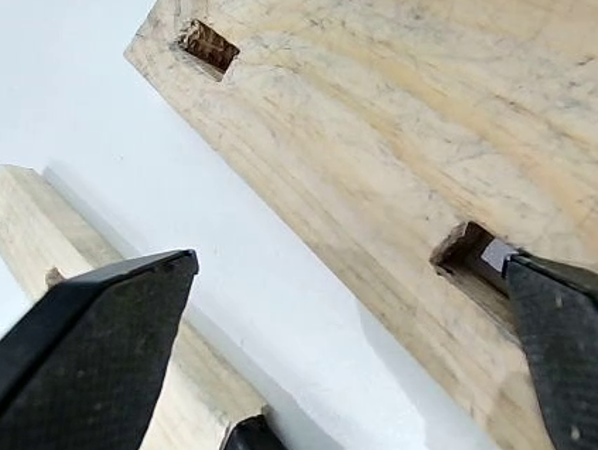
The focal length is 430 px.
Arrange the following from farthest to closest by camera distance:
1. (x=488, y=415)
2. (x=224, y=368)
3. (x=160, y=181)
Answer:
(x=160, y=181) > (x=224, y=368) > (x=488, y=415)

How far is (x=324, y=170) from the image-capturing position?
123mm

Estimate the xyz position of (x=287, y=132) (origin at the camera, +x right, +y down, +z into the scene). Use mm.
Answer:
(-3, -28, 133)

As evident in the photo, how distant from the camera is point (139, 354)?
0.271 feet

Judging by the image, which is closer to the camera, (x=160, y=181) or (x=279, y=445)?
(x=279, y=445)

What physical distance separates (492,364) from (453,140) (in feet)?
0.18

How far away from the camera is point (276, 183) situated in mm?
131

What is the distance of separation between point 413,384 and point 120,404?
0.237 feet

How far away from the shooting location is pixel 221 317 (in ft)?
0.52

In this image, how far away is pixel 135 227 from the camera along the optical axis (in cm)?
19.4

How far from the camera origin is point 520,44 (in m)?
0.10

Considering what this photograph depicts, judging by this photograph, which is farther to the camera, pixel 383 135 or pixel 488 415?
pixel 383 135

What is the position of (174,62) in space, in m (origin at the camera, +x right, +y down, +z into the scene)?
(-0.045, -0.060, 0.172)

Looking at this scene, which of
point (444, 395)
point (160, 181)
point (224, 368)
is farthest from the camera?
point (160, 181)

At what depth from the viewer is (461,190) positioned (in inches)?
3.94

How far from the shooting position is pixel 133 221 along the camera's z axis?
0.20m

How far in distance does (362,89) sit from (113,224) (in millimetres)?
132

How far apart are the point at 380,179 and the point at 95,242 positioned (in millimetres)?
140

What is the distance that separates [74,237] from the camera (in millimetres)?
198

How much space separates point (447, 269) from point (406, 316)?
0.02 meters

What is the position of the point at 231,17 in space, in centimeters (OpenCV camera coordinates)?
(-2.3, -7.3, 16.0)

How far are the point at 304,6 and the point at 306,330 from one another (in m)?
0.10
